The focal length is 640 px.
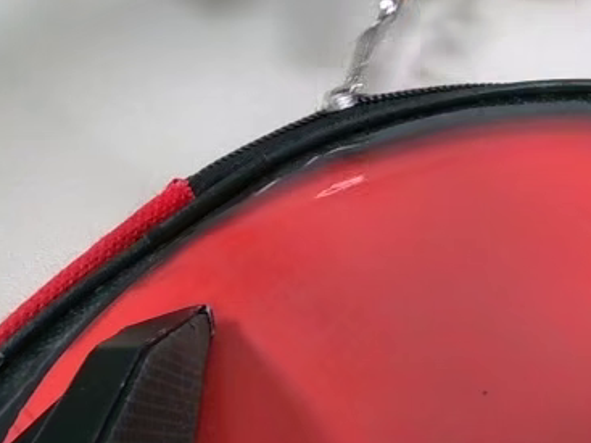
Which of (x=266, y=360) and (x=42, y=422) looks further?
(x=266, y=360)

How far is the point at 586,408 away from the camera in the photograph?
9.1cm

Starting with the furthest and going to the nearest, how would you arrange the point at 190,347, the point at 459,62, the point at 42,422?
the point at 459,62
the point at 190,347
the point at 42,422

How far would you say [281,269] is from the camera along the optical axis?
0.351 feet

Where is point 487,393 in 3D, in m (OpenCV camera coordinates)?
(0.030, 0.027, 0.094)

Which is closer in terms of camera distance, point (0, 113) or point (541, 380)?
point (541, 380)

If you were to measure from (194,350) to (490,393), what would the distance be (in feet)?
0.15

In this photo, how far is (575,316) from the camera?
0.10m

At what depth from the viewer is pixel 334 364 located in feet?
0.32

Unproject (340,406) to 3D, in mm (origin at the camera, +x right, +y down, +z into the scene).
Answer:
(7, 28, 95)

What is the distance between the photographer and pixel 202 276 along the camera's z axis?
107 millimetres

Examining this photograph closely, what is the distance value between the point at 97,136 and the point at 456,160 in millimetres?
77

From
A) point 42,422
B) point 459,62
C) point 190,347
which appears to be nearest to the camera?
point 42,422

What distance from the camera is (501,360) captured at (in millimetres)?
97

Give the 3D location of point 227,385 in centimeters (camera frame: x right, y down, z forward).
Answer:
(-1.0, 2.5, 9.8)

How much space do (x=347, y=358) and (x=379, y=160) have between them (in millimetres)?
38

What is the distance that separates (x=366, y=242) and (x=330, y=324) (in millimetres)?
16

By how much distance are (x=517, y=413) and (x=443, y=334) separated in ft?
0.06

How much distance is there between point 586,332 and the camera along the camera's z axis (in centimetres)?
9.8

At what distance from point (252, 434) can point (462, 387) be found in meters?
0.03

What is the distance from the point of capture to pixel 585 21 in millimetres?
154

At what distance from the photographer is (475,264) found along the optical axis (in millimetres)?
105
